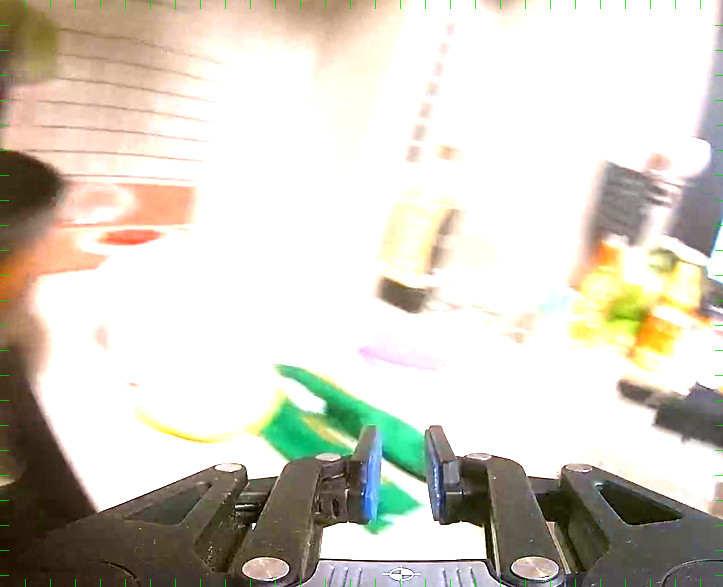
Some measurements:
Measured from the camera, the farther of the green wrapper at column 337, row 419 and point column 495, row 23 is point column 495, row 23.
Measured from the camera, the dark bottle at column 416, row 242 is 684 millimetres away.
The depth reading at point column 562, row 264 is 673 millimetres.
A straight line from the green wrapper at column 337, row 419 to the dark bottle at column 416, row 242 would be 381 millimetres long.
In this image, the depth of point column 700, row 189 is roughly 832 millimetres.
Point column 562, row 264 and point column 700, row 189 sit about 536 millimetres from each other.
